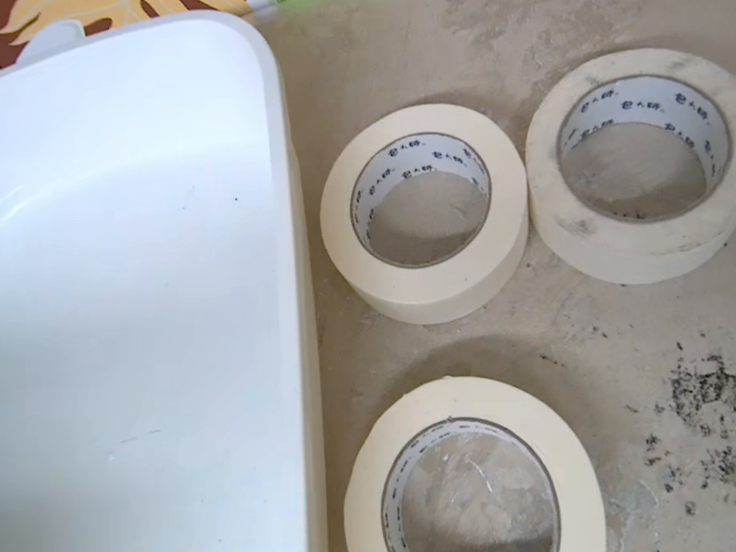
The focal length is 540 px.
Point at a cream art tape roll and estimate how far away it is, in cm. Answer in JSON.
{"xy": [420, 140], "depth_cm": 32.2}
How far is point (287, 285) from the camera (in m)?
0.244
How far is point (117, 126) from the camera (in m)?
0.396
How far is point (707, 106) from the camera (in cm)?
27.7
